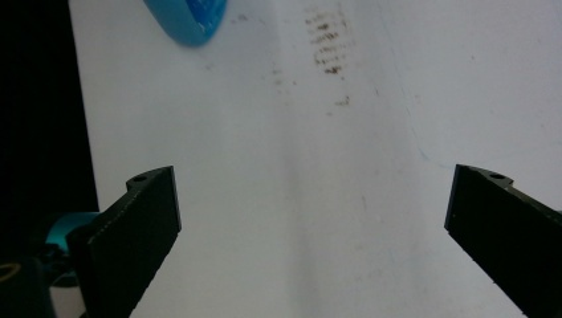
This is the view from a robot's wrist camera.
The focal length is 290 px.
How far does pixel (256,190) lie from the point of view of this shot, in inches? 10.4 in
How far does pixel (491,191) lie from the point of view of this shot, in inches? 3.2 in
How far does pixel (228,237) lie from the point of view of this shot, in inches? 10.2 in
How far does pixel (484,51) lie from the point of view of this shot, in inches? 11.3 in
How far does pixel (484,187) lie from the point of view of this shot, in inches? 3.3 in
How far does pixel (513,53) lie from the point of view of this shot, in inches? 11.3 in
